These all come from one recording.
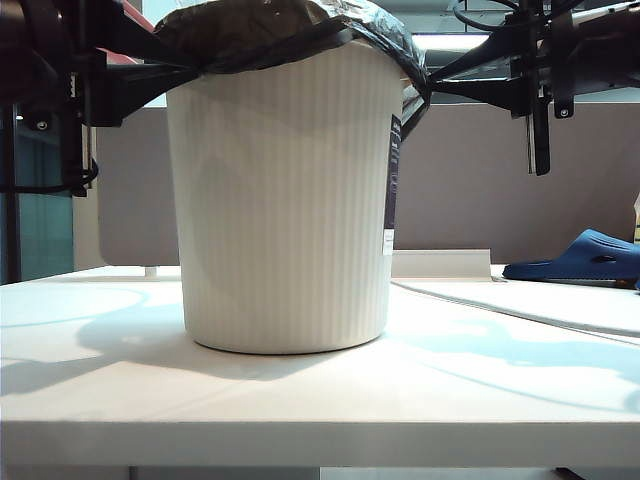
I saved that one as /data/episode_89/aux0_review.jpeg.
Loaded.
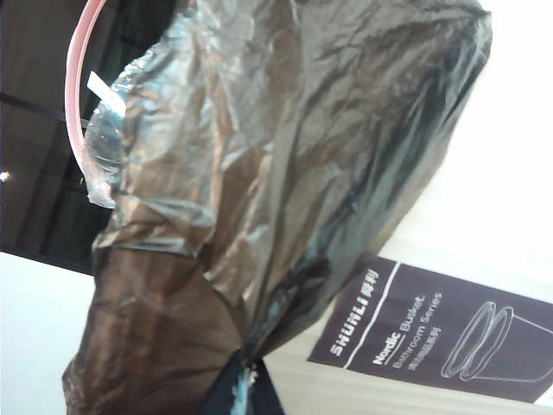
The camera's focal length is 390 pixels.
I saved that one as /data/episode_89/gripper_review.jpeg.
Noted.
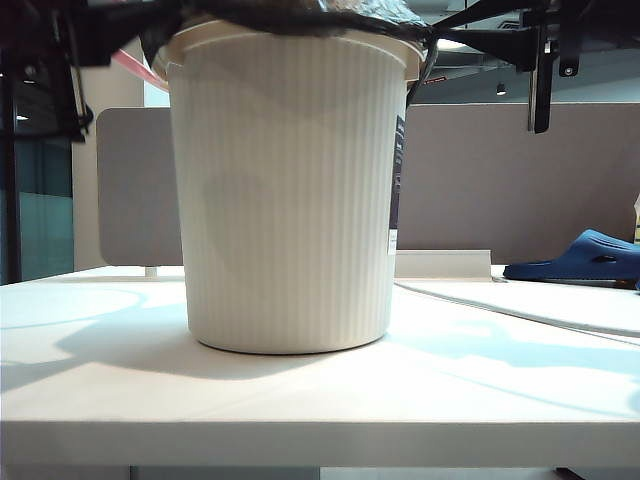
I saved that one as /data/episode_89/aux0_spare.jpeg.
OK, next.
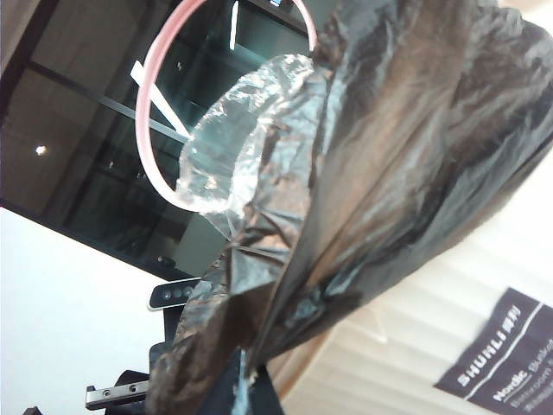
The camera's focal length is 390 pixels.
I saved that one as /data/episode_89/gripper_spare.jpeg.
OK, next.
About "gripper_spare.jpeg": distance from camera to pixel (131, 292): 99.6 centimetres
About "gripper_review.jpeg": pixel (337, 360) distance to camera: 12.6 centimetres
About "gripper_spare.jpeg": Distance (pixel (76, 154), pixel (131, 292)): 259.3 centimetres
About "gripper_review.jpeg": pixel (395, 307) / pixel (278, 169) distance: 5.9 centimetres
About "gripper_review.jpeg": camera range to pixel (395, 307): 12.0 centimetres
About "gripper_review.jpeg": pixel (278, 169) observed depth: 9.4 centimetres
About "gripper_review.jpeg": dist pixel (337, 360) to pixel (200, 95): 9.0 centimetres
